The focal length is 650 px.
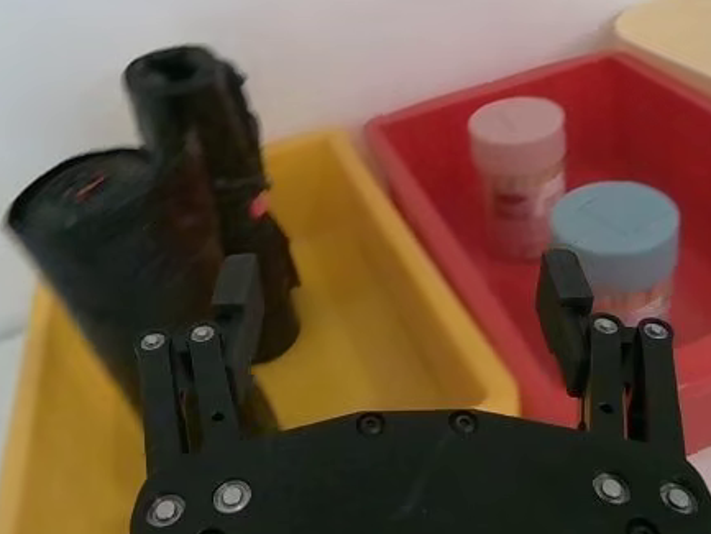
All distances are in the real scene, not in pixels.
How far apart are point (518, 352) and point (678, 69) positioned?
0.827ft

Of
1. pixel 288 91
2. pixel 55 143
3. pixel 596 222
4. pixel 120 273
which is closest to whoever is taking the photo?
pixel 120 273

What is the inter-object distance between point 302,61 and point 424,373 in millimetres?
195

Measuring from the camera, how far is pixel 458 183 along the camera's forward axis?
430mm

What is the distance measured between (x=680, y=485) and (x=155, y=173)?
6.19 inches

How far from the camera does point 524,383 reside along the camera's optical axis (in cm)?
23.2

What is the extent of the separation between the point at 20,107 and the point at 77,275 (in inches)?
7.71

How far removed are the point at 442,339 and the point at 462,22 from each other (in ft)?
0.788

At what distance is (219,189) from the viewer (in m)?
0.288

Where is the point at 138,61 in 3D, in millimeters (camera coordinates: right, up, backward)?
(-95, 90, -280)

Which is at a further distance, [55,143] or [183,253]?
[55,143]

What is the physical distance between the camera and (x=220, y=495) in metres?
0.108

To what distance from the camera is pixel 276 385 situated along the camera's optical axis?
34.5 cm

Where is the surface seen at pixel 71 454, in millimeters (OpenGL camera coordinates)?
(-120, -79, -282)

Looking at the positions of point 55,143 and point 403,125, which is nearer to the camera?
point 55,143

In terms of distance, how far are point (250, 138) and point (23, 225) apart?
12.6 cm

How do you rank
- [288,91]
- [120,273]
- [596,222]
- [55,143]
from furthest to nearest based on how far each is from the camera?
1. [288,91]
2. [55,143]
3. [596,222]
4. [120,273]

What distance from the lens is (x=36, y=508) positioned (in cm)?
24.5

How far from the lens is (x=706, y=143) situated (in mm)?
355

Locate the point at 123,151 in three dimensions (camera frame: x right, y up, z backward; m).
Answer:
(-0.074, 0.037, -0.208)

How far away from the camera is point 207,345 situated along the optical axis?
0.150m

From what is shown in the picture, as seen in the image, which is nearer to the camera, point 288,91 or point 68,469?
point 68,469

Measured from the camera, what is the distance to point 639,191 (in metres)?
0.270
